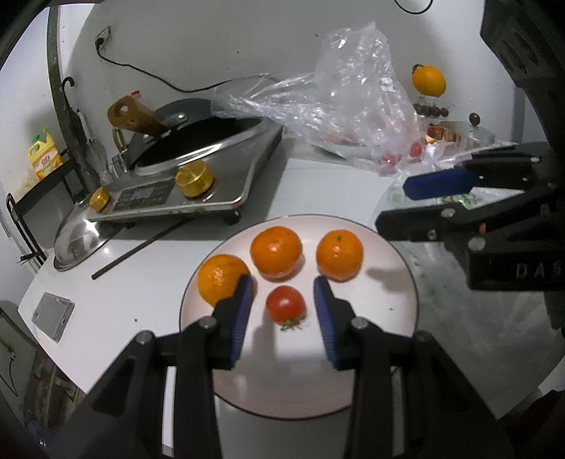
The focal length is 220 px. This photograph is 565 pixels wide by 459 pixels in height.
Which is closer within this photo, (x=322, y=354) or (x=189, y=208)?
(x=322, y=354)

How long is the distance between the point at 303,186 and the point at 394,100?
23.2 cm

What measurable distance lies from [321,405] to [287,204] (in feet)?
0.808

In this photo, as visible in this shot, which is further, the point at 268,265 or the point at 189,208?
the point at 189,208

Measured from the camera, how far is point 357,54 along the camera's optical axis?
0.245 m

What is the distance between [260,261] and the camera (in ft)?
0.554

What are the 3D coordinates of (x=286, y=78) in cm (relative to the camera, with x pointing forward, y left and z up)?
(50.9, -1.4, 42.4)

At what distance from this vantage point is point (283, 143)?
515mm

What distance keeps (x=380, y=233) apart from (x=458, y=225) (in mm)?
55

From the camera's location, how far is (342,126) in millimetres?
331

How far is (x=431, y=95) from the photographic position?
382 millimetres

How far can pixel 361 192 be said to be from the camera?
29.1 cm

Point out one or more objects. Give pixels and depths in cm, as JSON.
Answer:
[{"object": "plate", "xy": [388, 318], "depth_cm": 13.3}, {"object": "small red tomato", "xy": [285, 304], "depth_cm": 14.2}]

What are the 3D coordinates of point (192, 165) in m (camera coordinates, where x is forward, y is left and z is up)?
(0.210, 0.095, 0.066)

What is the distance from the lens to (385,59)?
26.6 cm

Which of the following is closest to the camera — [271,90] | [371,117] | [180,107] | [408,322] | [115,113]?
[408,322]

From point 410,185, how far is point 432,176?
0.018m

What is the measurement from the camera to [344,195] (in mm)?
292
